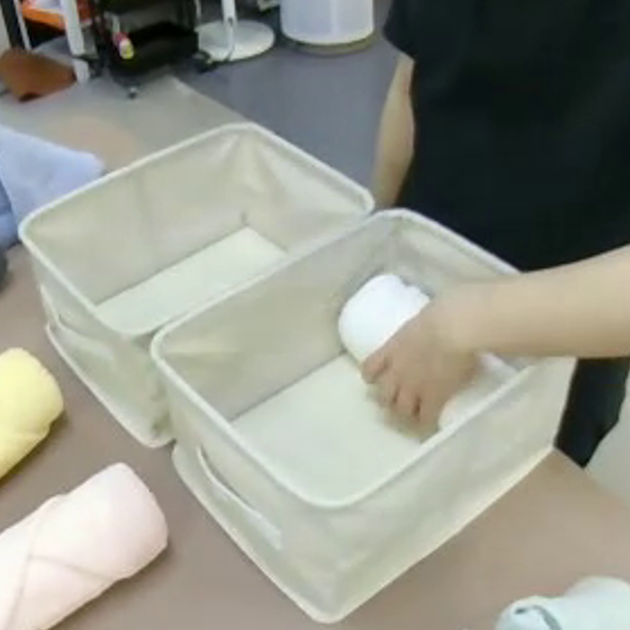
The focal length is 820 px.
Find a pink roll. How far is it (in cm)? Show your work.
Location: (91, 538)
Opposite edges: (2, 531), (60, 621)
Span in the image = √((60 − 2)² + (621 − 531)²) = 107 px
Physical span ≈ 8.0 cm
Distance = focal length × physical span / span in the image = 820 × 8.0 / 107 = 61.3 cm
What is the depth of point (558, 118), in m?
0.62
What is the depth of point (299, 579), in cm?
60.1
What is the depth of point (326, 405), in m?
0.74
